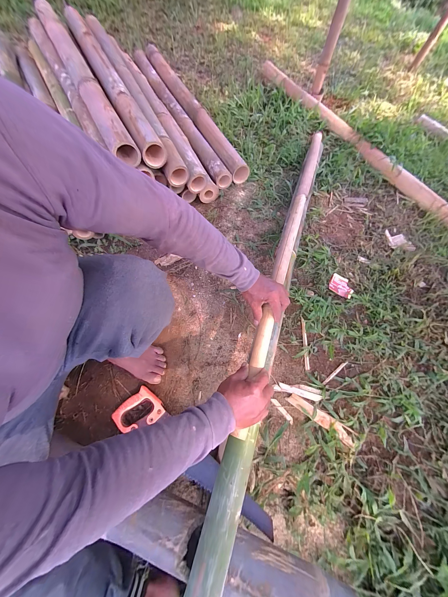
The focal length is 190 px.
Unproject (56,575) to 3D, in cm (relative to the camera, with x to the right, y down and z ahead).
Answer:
(-29.7, 49.2, 34.5)

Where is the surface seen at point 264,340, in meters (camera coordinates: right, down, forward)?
(0.095, 0.099, 0.457)

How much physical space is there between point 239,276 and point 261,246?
0.38 metres

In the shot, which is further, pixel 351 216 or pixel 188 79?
pixel 188 79

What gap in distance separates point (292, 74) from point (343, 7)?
0.54 meters

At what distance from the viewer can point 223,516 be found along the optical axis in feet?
1.16

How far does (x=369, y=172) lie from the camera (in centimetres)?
93.0

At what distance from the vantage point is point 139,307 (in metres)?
0.28

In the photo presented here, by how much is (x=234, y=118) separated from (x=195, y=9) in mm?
1515

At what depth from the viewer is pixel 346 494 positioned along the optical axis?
0.52m

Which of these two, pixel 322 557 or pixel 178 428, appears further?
pixel 322 557

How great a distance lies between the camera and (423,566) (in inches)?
18.10

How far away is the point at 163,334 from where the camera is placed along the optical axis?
0.66m

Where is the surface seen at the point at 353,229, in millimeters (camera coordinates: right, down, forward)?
(551, -292, 826)

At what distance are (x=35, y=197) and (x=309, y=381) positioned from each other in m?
0.72

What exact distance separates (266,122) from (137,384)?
1.43 m

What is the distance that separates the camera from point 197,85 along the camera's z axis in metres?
1.27

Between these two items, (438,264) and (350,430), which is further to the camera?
(438,264)

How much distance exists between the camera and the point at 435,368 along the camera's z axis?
624 mm

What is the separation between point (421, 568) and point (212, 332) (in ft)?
2.46

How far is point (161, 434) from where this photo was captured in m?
0.28

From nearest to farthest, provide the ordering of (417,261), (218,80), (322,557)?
(322,557) → (417,261) → (218,80)

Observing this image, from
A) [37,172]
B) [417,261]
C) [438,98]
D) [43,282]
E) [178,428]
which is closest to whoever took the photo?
[37,172]
